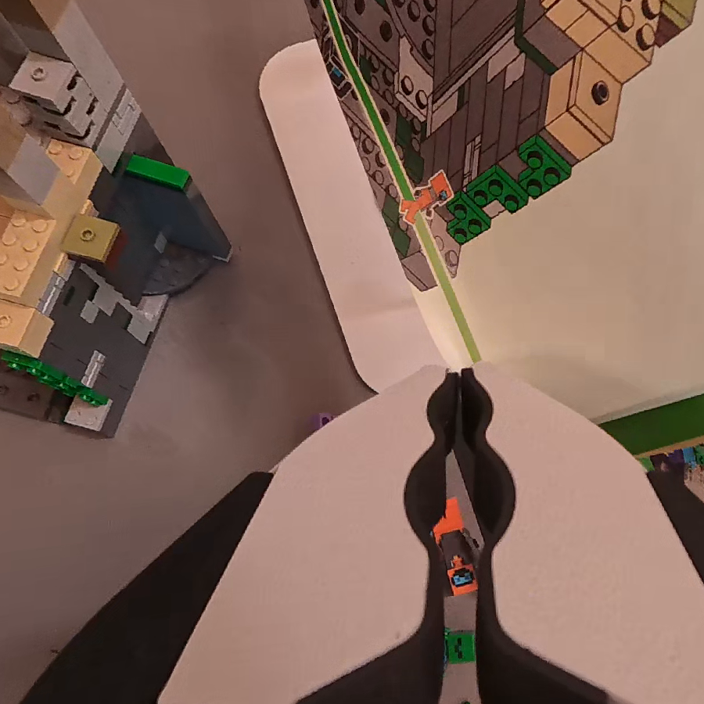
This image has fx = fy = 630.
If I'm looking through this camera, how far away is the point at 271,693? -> 6.5 centimetres
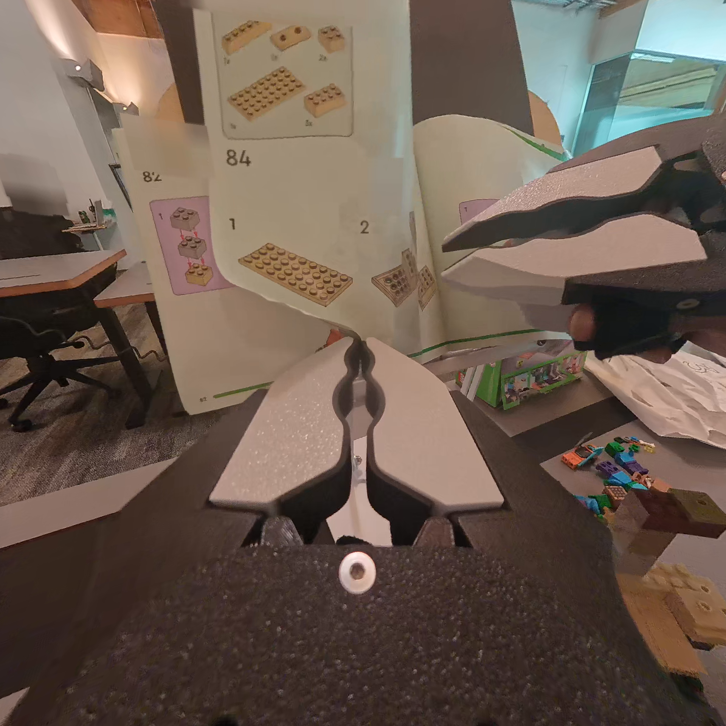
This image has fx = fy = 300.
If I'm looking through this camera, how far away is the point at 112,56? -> 443.6 centimetres
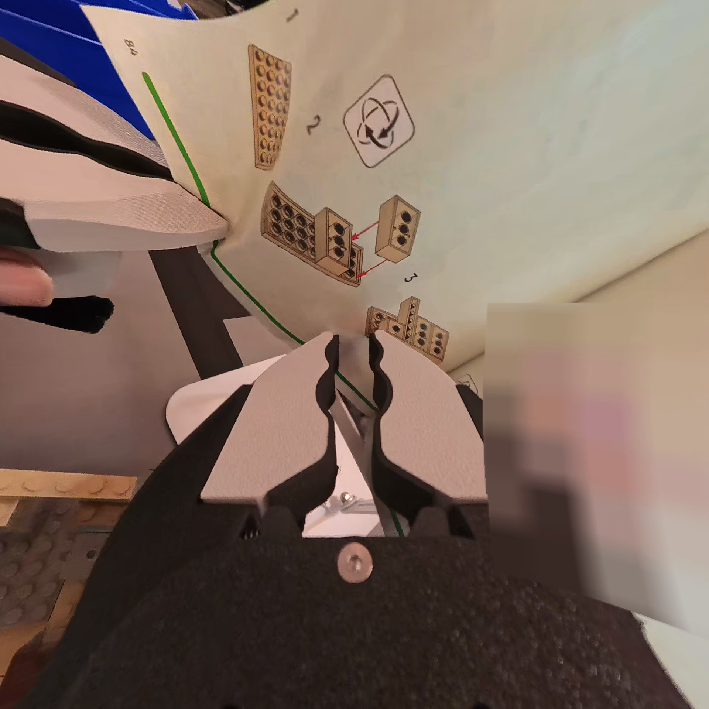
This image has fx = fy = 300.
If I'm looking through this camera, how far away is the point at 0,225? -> 7.5 centimetres
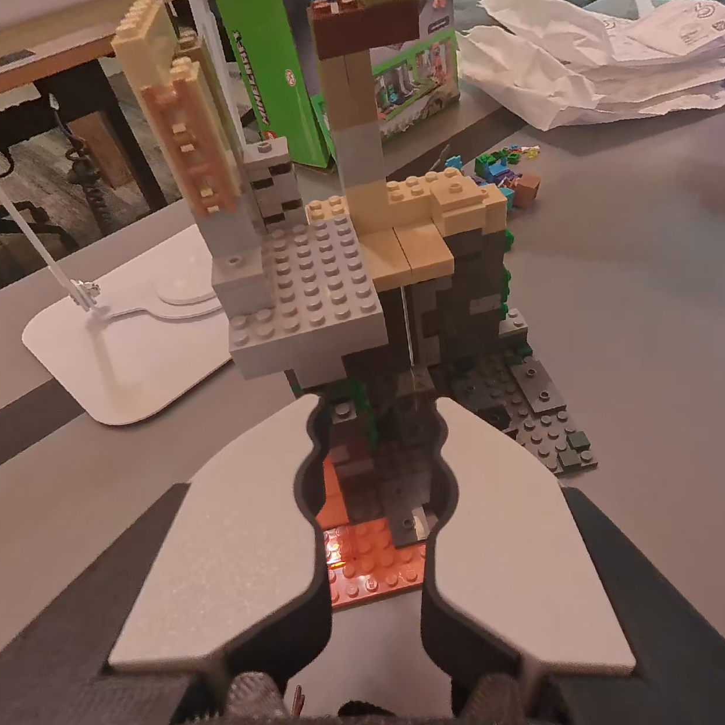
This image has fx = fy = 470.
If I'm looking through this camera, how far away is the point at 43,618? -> 6.3 centimetres
